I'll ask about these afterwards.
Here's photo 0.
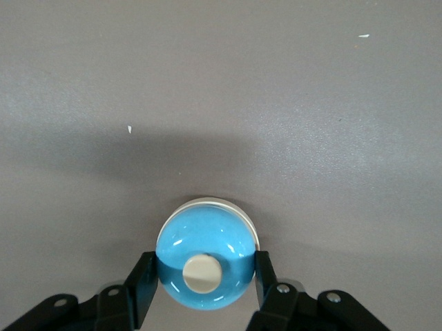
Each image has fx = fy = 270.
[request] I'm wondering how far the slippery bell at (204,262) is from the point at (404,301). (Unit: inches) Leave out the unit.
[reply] 5.8
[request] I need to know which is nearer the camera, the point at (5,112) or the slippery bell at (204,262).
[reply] slippery bell at (204,262)
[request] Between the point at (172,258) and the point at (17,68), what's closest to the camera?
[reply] point at (172,258)
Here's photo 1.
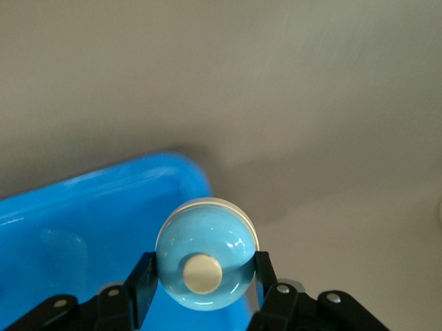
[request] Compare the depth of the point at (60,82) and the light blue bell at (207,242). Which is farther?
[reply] point at (60,82)
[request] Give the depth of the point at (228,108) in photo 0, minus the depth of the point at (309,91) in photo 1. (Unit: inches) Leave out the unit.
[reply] -2.1
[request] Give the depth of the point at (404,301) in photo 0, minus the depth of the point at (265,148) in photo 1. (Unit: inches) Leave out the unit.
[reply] -2.4
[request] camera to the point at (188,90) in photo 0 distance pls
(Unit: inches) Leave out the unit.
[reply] 7.0
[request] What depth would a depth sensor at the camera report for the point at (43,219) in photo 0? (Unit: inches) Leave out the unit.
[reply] 7.4
